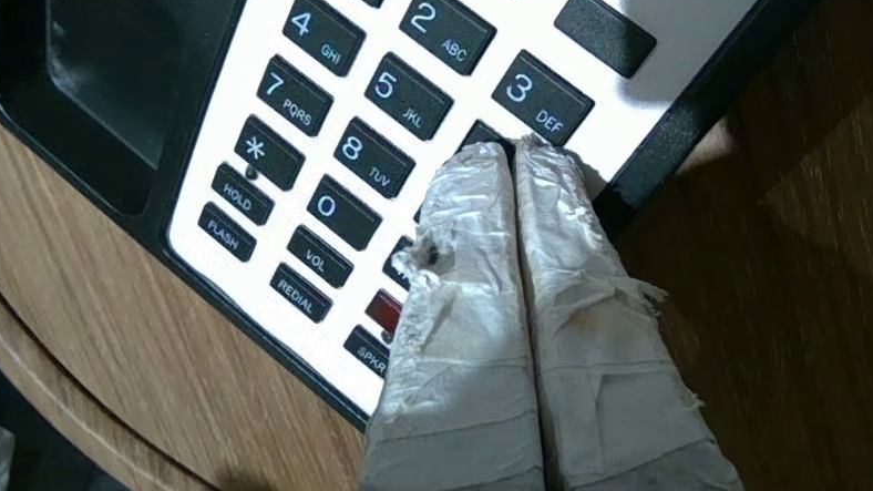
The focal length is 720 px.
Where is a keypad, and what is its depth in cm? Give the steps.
Location: (401, 85)
Edge pixels: (375, 73), (441, 123)
Apparent size = √((441 - 375)² + (123 - 73)²) = 83 px
True size ≈ 1.5 cm
Depth = focal length × true size / apparent size = 720 × 1.5 / 83 = 13.0 cm
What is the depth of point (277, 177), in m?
0.146
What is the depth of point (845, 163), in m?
0.138
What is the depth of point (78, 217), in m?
0.224
